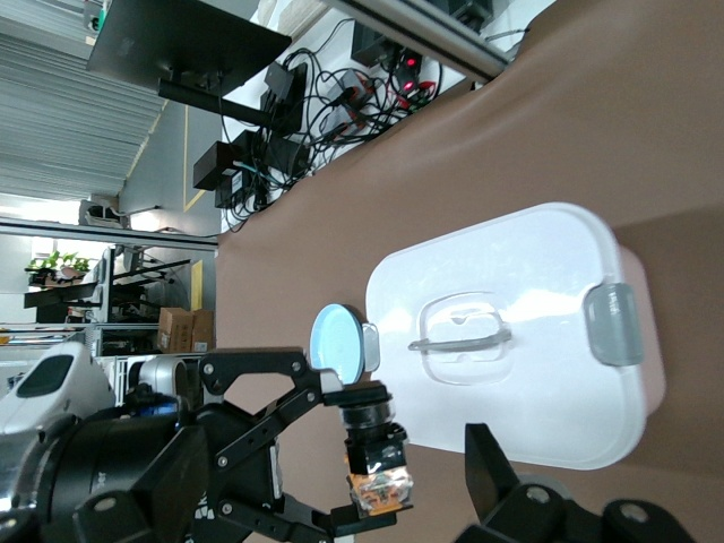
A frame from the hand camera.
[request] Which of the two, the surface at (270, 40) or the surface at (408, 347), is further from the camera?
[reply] the surface at (270, 40)
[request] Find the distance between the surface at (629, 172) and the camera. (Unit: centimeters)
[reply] 49.0cm
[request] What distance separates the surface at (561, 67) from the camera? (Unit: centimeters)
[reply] 56.2cm
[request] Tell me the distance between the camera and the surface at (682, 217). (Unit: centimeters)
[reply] 44.8cm
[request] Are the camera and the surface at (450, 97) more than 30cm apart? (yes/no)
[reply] yes
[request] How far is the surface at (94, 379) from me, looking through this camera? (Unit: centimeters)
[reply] 27.5cm
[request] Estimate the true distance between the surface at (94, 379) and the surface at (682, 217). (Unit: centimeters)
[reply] 54.3cm
